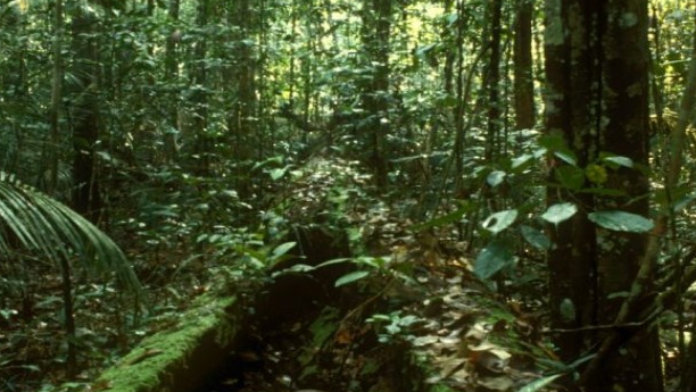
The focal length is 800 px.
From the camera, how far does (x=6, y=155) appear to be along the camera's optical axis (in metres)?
7.54

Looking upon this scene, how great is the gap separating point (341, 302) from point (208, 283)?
1.07 meters

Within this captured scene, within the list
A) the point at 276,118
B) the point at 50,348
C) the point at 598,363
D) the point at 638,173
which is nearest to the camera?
the point at 598,363

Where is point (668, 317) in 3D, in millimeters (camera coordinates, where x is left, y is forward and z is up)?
(-1694, 4370, -648)

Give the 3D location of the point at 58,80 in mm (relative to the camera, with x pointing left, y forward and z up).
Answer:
(1882, 5070, 756)

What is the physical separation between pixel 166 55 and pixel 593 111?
6.29 metres

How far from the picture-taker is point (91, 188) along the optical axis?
6.36 meters

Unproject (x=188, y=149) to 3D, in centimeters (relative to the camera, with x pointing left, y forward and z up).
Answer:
(195, 960, 57)

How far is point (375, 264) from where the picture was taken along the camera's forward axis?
3.99 meters

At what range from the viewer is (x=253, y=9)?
440 inches

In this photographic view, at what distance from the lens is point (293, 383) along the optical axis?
17.0 ft

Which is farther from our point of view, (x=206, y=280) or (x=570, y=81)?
(x=206, y=280)

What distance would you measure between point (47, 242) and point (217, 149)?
511 centimetres

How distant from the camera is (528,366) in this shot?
3.31 metres

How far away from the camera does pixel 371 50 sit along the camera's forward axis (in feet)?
32.1

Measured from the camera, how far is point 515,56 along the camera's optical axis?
7735 mm

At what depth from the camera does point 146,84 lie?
26.6ft

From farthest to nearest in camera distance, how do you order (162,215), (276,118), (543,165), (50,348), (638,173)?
(276,118), (162,215), (50,348), (543,165), (638,173)

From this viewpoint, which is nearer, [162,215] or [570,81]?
[570,81]

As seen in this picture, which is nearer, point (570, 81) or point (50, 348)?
point (570, 81)

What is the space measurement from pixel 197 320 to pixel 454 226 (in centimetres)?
304

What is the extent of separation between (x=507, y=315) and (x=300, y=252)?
2691mm

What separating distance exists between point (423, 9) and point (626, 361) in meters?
9.46
